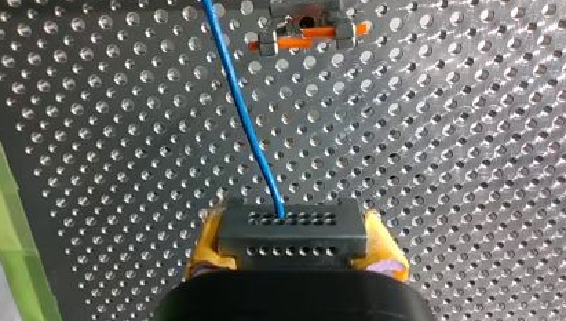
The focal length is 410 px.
### What's the camera's distance to the black connector seen at (291,232)? In inches, please.
4.5

### Let me check the distance from point (33,143) to the black connector seen at (291,232). In inches, please.
11.8

### Quick one: depth of point (350,216)? In inches, please.
4.8

### Estimate the distance that separates point (350,216) and point (510,64). In inches, please.
9.3

